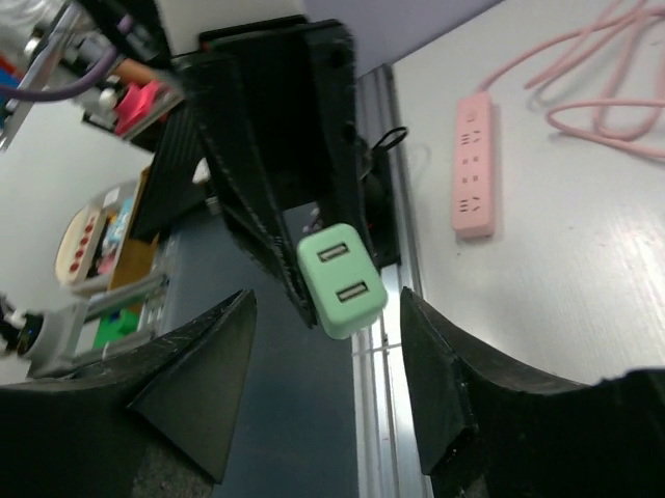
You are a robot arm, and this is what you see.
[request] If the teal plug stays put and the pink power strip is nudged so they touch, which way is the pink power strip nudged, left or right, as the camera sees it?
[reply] left
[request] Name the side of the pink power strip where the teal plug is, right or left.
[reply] left
